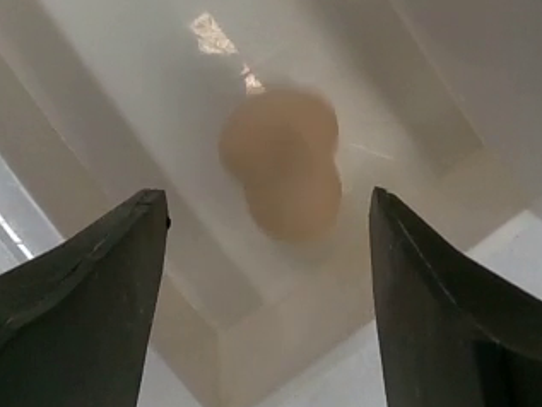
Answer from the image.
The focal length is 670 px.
depth of the surface at <414, 192>:
10in
the surface at <404, 33> distance from the surface at <137, 142>:
4in
the surface at <188, 269> depth from viewpoint:
10in
